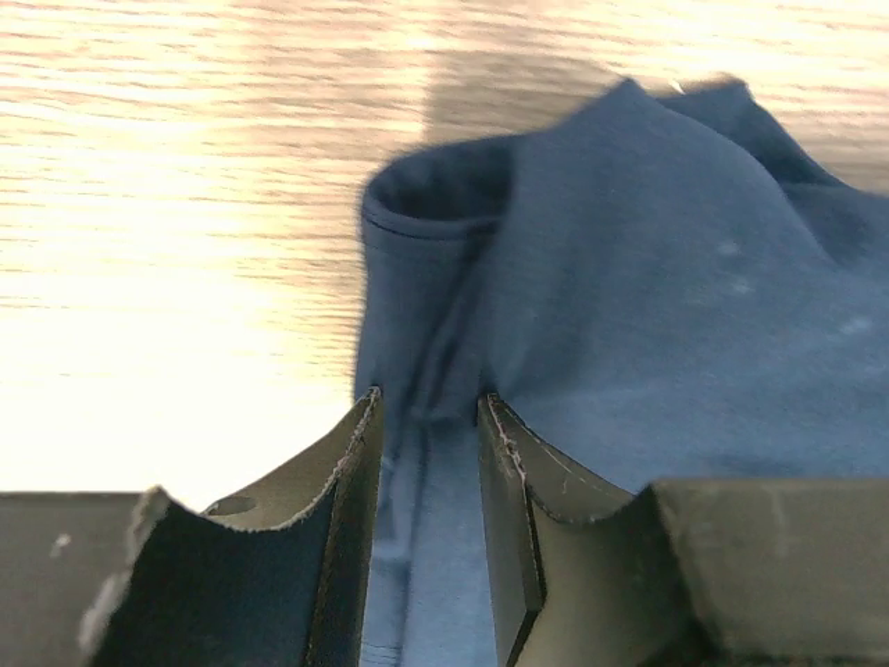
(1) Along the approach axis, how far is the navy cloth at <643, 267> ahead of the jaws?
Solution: 1.9 centimeters in the pointing direction.
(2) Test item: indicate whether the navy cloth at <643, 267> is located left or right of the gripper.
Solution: The navy cloth at <643, 267>? right.
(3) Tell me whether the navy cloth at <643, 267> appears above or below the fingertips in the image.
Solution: The navy cloth at <643, 267> appears above the fingertips in the image.
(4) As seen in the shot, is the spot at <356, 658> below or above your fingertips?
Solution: In the shot, the spot at <356, 658> is below the fingertips.
